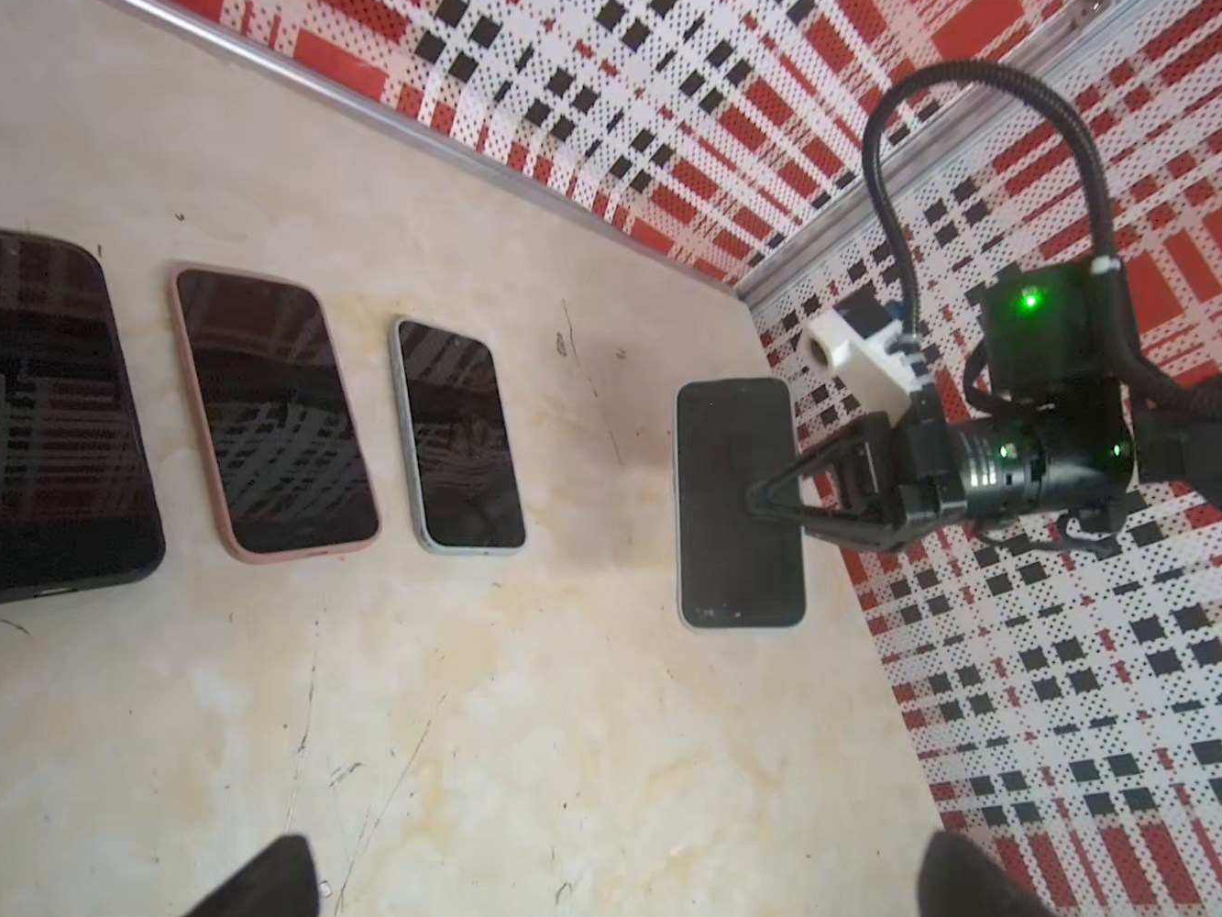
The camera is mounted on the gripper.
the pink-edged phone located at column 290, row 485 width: 7.3 cm
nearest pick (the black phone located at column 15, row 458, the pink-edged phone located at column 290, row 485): The black phone
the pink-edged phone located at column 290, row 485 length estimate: 15.1 cm
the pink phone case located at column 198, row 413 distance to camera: 29.5 cm
